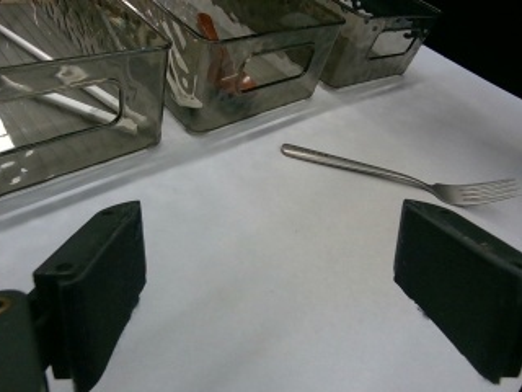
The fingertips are 9 centimeters off the tabletop.
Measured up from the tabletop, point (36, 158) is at 2 centimeters.
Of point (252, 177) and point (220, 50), point (252, 177) is lower.
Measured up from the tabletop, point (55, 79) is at 7 centimeters.
